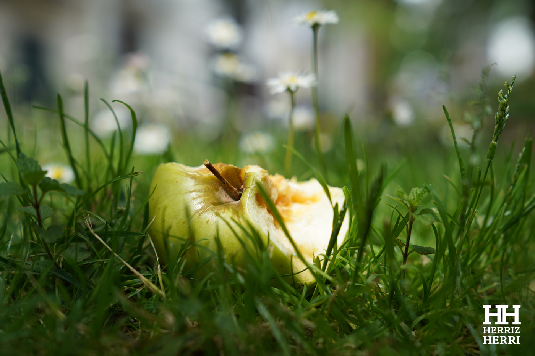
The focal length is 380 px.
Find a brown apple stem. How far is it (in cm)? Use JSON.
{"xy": [222, 179], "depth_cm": 14.0}
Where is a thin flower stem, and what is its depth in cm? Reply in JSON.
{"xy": [315, 98], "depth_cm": 18.0}
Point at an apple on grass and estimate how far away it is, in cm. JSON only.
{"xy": [245, 206], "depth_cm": 12.8}
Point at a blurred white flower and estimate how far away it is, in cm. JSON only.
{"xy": [290, 82], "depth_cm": 18.4}
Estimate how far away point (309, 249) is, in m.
0.136
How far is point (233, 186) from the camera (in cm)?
15.1
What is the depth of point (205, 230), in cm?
12.4
